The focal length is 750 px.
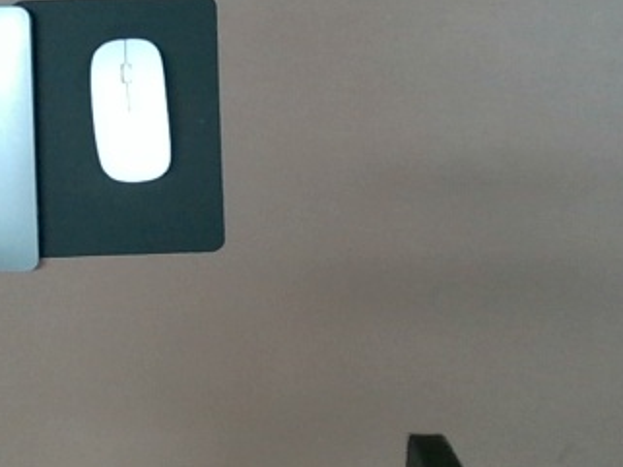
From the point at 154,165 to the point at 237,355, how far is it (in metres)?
0.176

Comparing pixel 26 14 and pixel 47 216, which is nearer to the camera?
pixel 26 14

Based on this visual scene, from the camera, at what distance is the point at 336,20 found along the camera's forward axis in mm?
598

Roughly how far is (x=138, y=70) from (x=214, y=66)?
0.061 m

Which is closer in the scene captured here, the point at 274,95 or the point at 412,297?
the point at 274,95

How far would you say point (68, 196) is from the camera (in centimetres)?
59.9

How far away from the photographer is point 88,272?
2.011 ft

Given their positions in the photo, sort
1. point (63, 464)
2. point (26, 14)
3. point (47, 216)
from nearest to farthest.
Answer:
1. point (26, 14)
2. point (47, 216)
3. point (63, 464)

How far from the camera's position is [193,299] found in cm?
62.8

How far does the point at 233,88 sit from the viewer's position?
59.9cm

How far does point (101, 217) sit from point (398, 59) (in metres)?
0.274

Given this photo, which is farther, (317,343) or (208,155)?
(317,343)

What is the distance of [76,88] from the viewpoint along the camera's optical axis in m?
0.583

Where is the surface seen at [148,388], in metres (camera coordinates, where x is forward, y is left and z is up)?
(0.638, 0.139, -0.132)

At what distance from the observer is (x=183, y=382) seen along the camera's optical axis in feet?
2.102

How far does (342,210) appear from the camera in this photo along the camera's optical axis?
62.8 cm

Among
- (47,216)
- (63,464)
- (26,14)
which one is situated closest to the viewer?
(26,14)

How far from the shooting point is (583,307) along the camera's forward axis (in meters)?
0.667

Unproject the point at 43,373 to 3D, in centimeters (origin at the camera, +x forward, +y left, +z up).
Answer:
(62.5, 22.7, -11.9)

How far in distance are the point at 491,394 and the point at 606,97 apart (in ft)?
0.874

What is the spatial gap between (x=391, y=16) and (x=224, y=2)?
0.439 ft

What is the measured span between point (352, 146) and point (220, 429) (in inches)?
10.49

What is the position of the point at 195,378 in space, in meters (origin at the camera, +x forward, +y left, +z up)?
(0.641, 0.100, -0.123)
